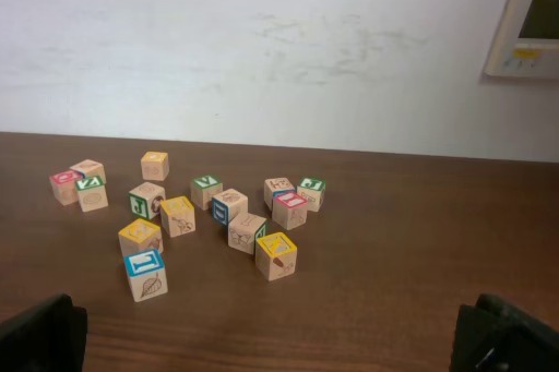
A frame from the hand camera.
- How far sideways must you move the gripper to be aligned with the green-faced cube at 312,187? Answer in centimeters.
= right: 7.2
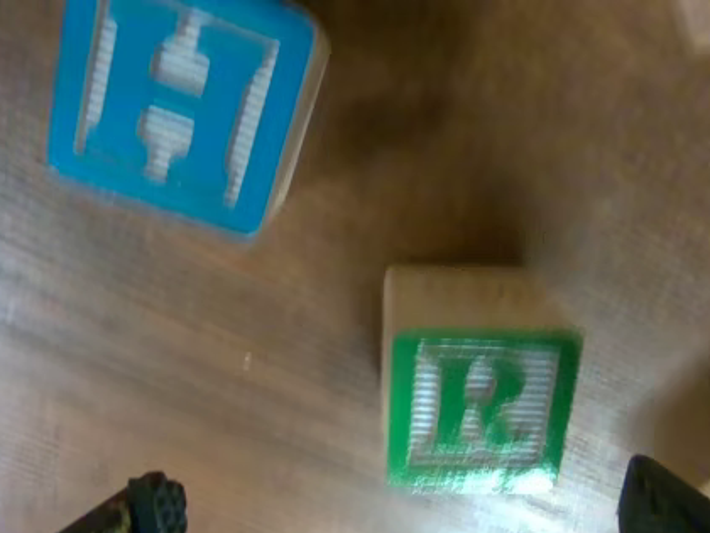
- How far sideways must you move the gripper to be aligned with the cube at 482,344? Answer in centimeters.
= right: 1.6
